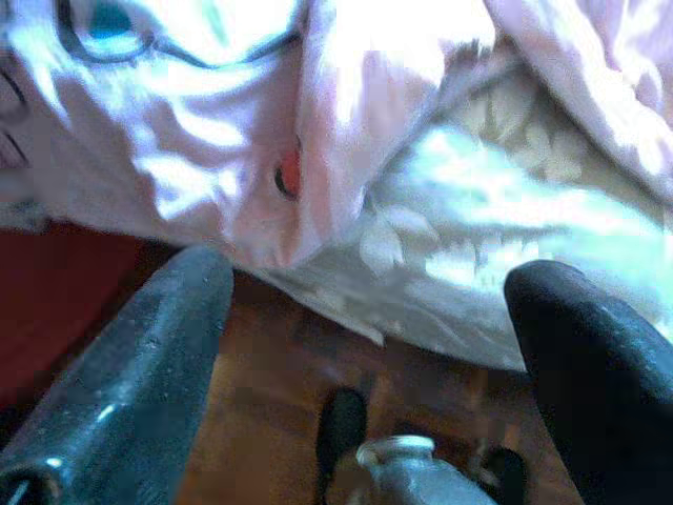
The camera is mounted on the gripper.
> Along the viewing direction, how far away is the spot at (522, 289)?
9.5 cm
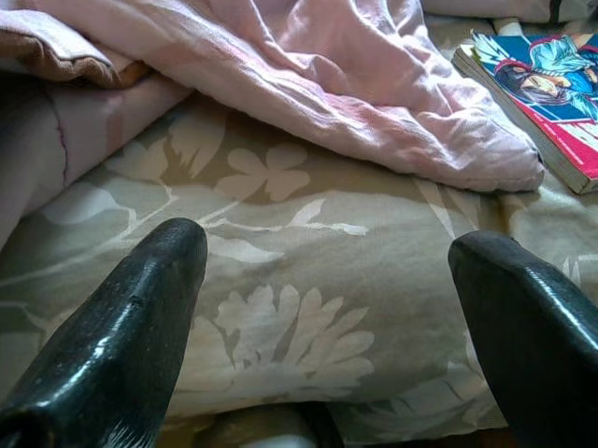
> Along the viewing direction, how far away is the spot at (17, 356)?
15.4 cm
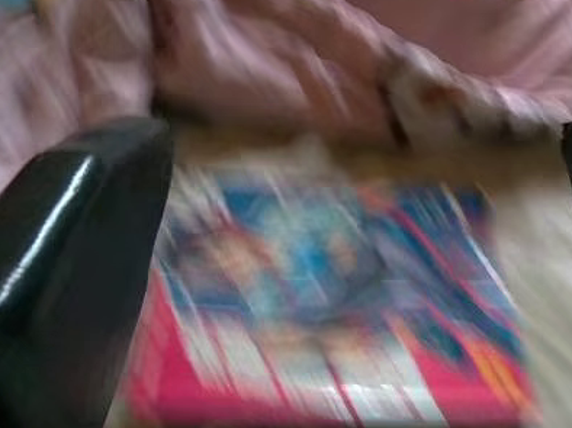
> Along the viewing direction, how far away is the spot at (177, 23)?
40.0 cm
